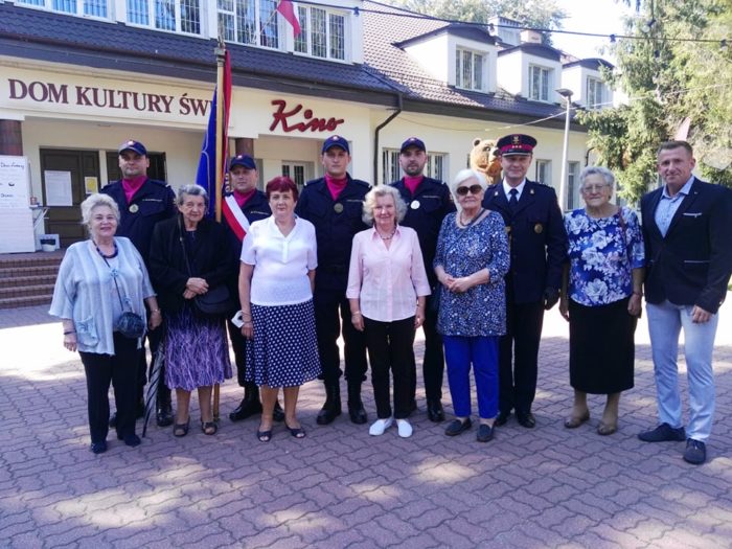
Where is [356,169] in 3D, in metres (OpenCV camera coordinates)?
(-0.26, -2.74, 15.43)

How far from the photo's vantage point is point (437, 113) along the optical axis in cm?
1684

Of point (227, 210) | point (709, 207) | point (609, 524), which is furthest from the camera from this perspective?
point (227, 210)

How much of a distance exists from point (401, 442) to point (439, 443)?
0.28 m

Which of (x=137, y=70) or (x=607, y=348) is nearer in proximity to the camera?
(x=607, y=348)

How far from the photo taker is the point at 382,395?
14.6 ft

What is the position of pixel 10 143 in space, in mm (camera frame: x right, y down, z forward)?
(-6465, -2380, 10711)

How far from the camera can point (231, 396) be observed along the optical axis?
5.39 meters

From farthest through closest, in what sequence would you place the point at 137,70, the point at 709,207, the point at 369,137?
the point at 369,137 → the point at 137,70 → the point at 709,207

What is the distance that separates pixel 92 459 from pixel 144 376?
87 centimetres

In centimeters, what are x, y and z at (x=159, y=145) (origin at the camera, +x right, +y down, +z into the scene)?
(-492, -306, 1400)

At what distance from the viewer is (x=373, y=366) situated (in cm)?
440

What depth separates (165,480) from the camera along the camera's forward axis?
3.68 metres

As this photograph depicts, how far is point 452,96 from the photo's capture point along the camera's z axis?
17672 mm

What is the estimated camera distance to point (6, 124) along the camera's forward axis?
35.1ft

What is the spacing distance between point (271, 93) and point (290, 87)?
1.66 ft

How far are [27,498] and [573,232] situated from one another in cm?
394

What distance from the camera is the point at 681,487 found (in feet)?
11.4

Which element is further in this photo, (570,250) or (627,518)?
(570,250)

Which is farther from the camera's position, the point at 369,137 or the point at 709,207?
the point at 369,137

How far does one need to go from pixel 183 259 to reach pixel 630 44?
61.4 ft

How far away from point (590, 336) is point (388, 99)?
39.9 feet

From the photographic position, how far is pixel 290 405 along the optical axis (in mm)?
4402
